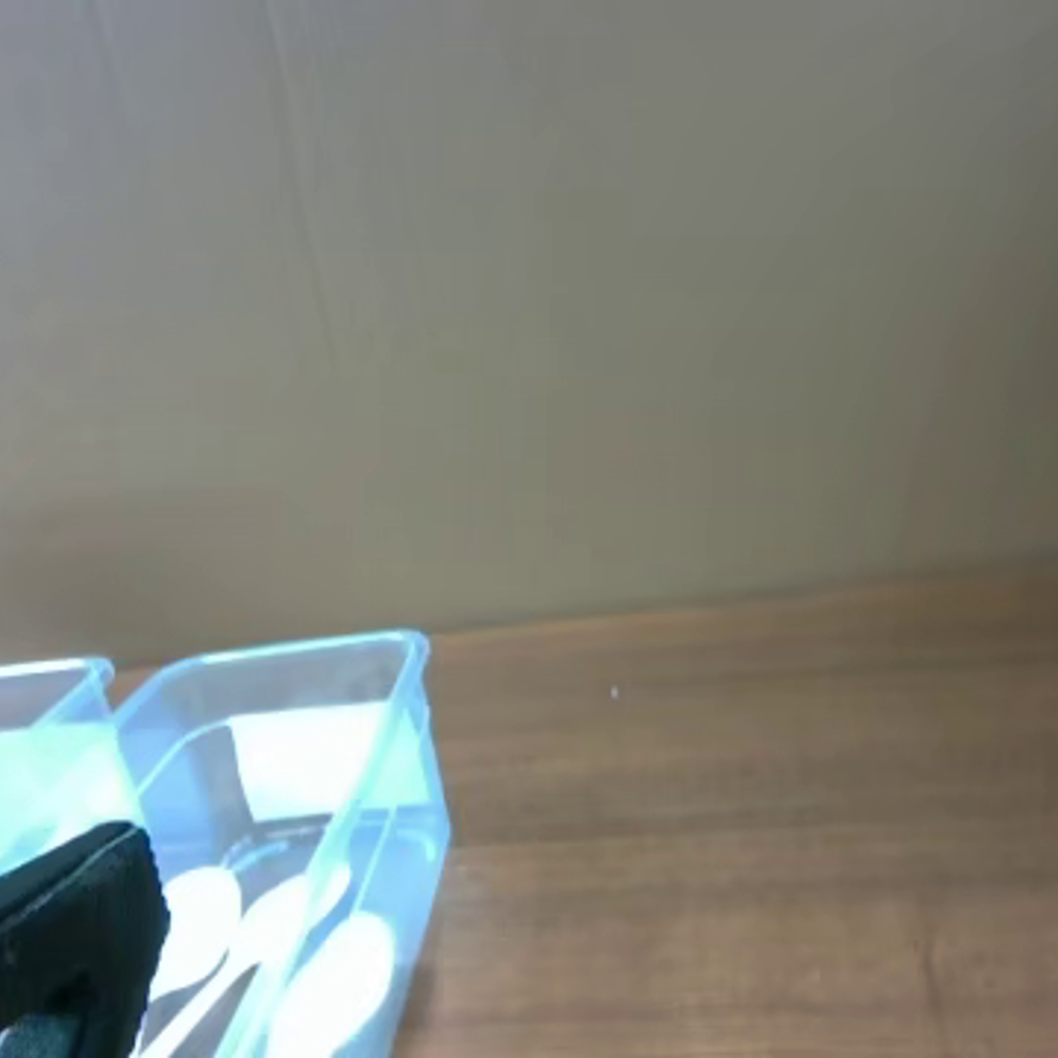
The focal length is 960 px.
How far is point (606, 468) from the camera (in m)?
0.62
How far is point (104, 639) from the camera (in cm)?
68.8
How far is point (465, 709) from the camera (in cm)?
55.8
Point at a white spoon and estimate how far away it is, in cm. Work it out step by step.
Position in the image: (204, 891)
Edges: (190, 985), (208, 869)
Size in pixels = sqrt((208 - 190)**2 + (985 - 869)**2) = 117 px
Physical size ~ 5.1 cm
Distance = focal length * physical size / size in pixels = 960 * 5.1 / 117 = 41.8 cm
